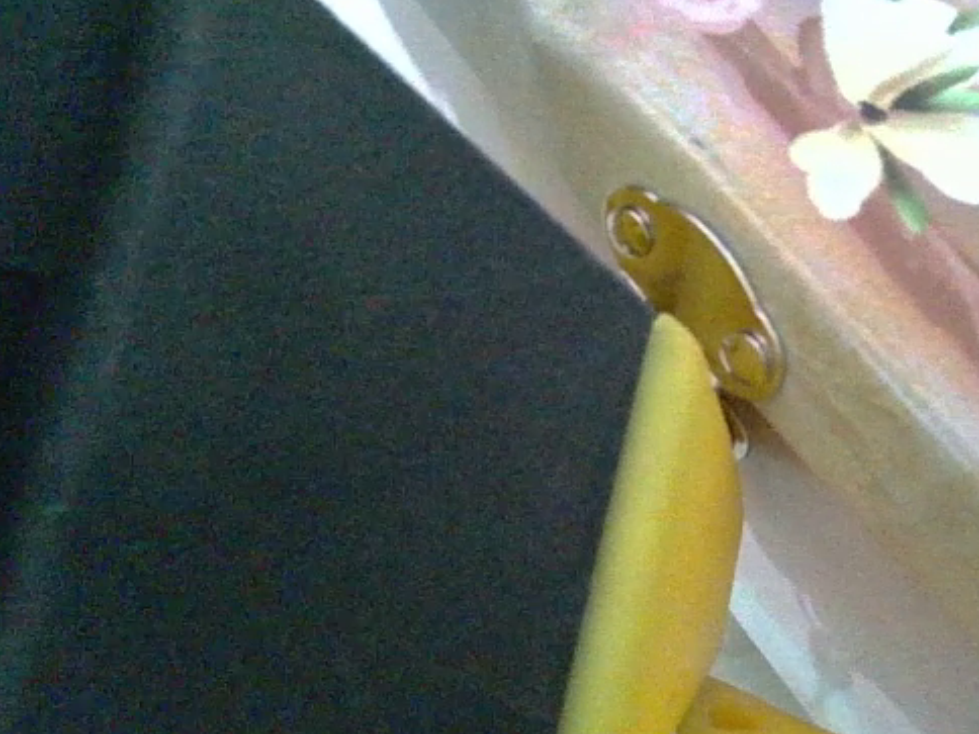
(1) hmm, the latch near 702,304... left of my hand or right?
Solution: right
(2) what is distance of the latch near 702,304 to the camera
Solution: 68 mm
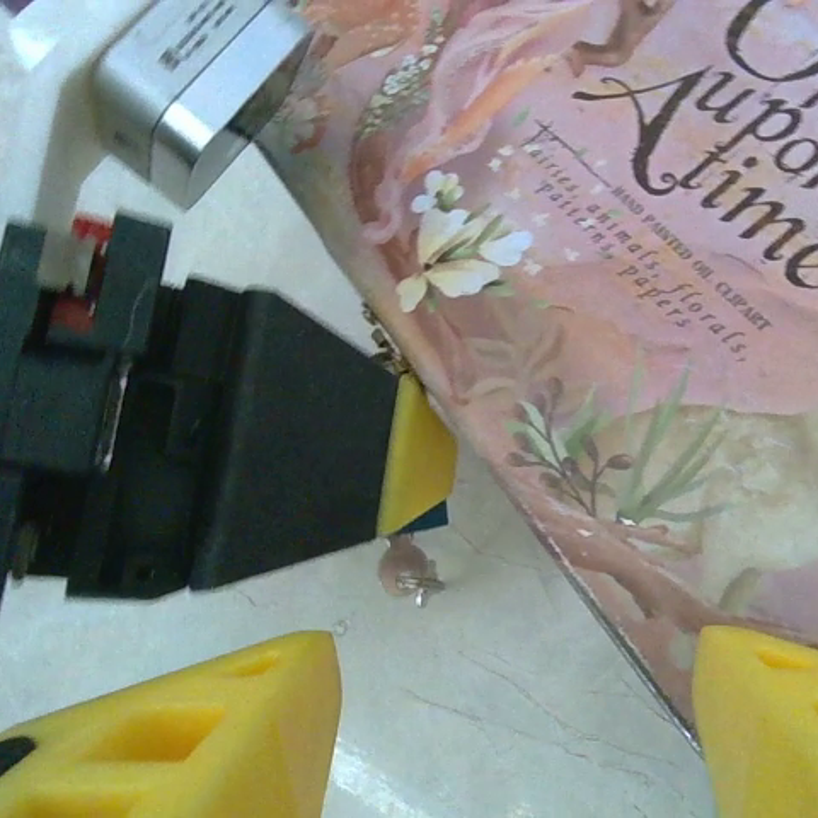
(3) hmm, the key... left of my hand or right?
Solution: left
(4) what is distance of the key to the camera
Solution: 222 mm
